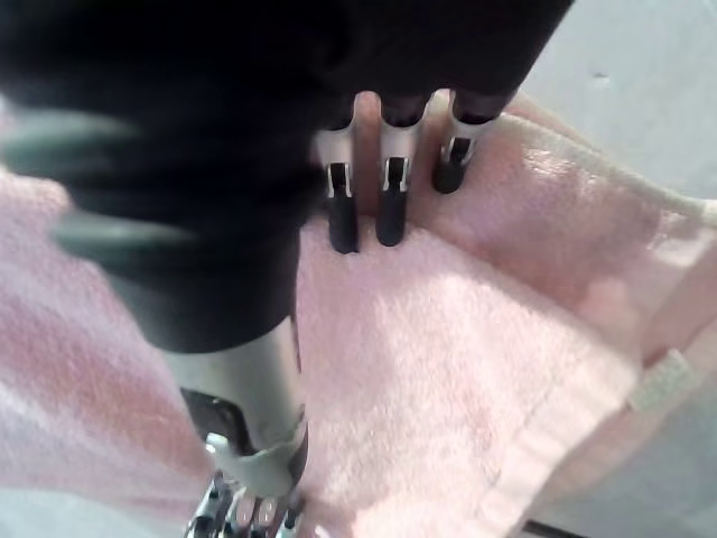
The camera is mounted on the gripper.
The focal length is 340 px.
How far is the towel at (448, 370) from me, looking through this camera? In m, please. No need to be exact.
0.19 meters
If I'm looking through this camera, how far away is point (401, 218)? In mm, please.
160 millimeters
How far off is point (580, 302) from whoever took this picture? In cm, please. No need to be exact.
18 centimeters
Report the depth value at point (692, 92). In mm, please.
133 millimeters
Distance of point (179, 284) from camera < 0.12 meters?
Yes
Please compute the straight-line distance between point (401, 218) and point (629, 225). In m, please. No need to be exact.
0.12 meters
